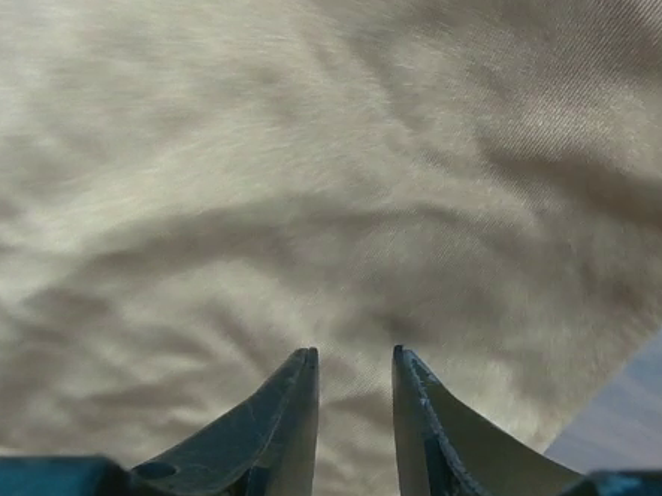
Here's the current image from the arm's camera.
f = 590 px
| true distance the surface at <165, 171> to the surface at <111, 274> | 3.9 centimeters |
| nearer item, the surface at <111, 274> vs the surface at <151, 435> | the surface at <111, 274> |
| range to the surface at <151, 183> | 15.0 centimeters |
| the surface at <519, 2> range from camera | 11.4 centimeters |
